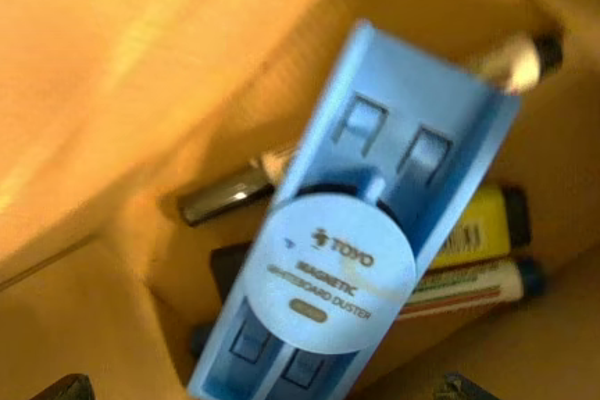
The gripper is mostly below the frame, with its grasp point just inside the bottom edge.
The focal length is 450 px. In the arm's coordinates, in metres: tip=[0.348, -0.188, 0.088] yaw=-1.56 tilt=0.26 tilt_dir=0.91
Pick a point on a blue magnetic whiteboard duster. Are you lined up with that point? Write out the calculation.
Blue magnetic whiteboard duster: at (410, 122)
Going straight down, the gripper lands at: (298, 295)
Error right in the picture ≈ 0.031 m
Error up in the picture ≈ 0.054 m
Picture right, in the arm's axes = (cos(yaw), sin(yaw)) = (cos(-1.56), sin(-1.56)) = (0.011, -1.000)
Picture up, in the arm's axes = (-sin(yaw), cos(yaw)) = (1.000, 0.011)
Move = error right × picture right + error up × picture up = 0.031 × (0.011, -1.000) + 0.054 × (1.000, 0.011) = (0.054, -0.030) m
Goal = tip + move = (0.348, -0.188) + (0.054, -0.030) = (0.402, -0.218) m
Length of the move = √(0.054² + (-0.030)²) = 0.062 m
Lined up (within 0.02 m)? 0.062 ≥ 0.02, so no
